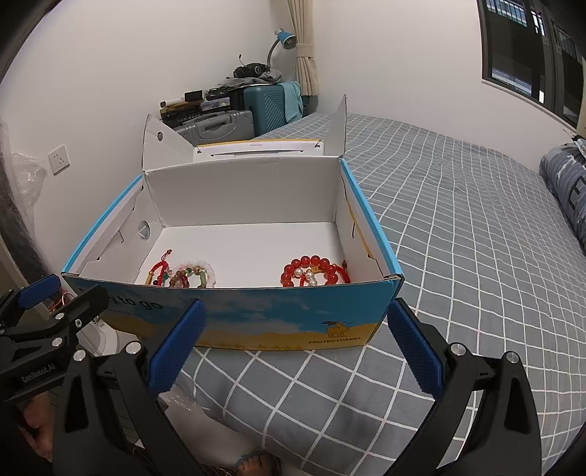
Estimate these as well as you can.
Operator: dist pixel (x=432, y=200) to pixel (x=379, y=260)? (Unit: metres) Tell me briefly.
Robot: It comes to 0.424 meters.
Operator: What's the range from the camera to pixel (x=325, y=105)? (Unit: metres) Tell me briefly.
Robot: About 1.233 meters.
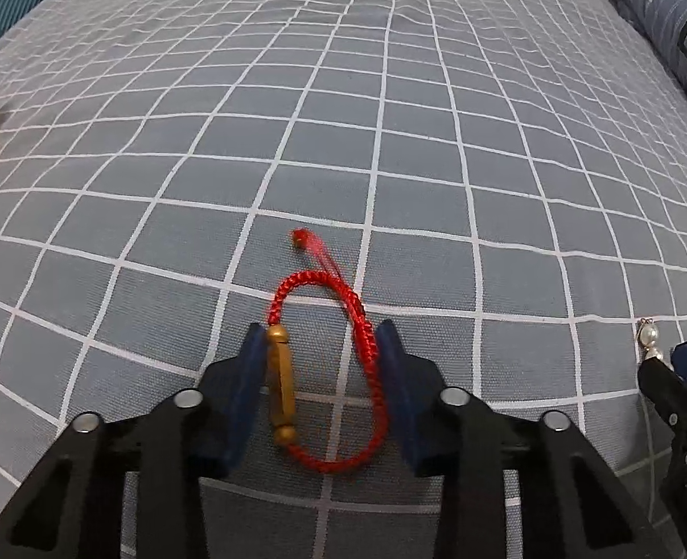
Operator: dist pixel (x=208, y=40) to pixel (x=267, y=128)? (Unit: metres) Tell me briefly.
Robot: It comes to 0.175 meters.
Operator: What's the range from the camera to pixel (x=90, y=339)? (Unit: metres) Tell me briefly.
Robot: About 0.111 meters.
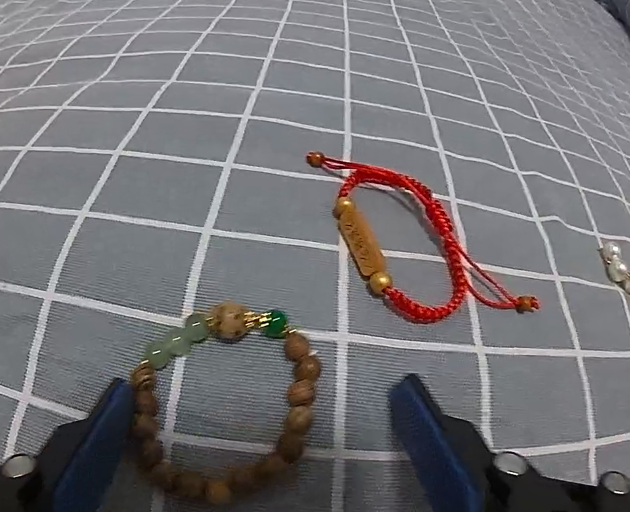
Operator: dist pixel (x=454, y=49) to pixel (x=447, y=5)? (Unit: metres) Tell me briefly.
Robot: It comes to 0.158 meters.
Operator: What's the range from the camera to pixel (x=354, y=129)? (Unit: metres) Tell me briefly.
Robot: About 0.201 meters.
